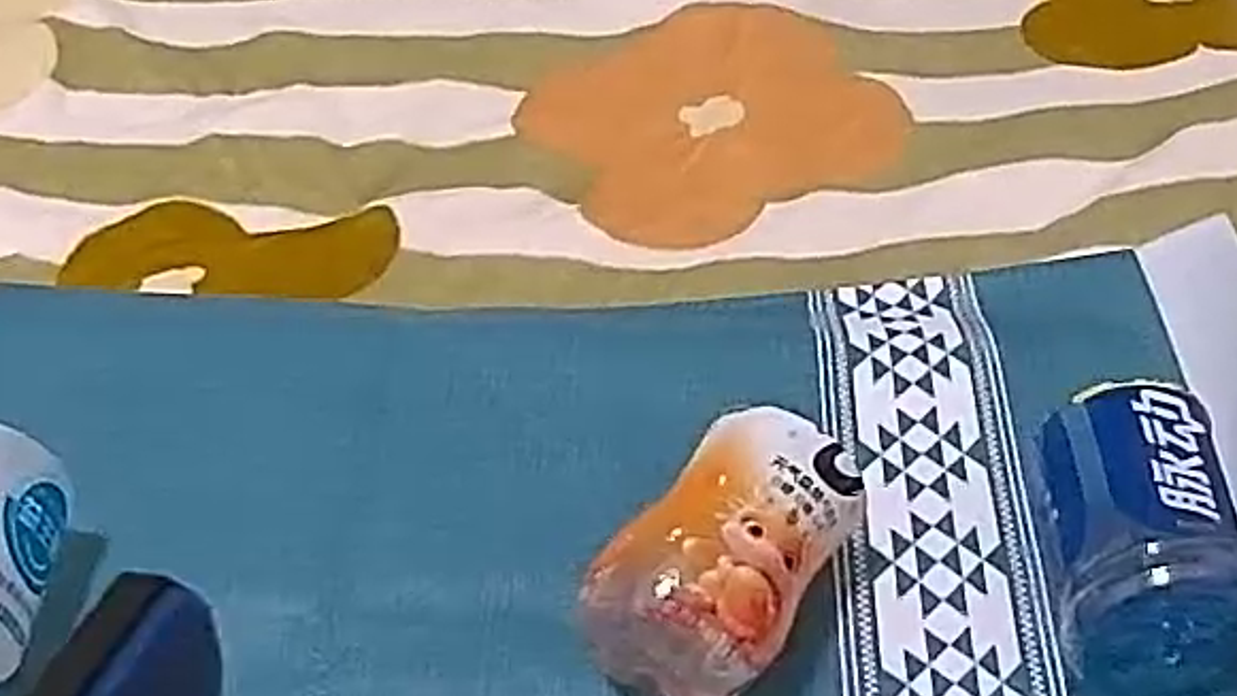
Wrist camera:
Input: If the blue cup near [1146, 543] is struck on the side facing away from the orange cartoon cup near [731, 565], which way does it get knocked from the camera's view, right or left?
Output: left
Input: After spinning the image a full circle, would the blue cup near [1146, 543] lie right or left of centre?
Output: right
